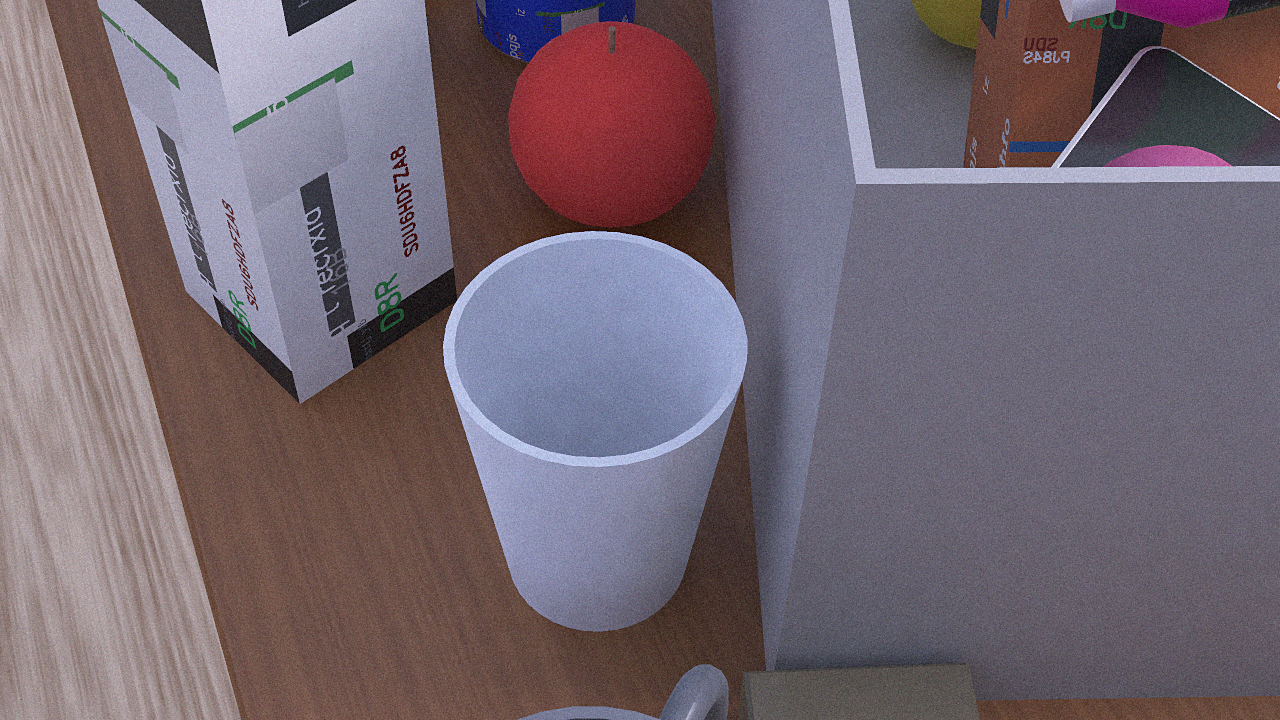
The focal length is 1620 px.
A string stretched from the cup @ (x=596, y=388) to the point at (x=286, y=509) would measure 0.112 m.
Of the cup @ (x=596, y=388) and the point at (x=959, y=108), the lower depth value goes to the cup @ (x=596, y=388).
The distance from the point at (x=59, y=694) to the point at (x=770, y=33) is 1.176 m.
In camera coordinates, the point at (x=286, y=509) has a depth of 0.530 m.
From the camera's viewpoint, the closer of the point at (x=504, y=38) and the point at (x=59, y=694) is the point at (x=504, y=38).
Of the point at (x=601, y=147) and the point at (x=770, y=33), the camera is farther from the point at (x=601, y=147).
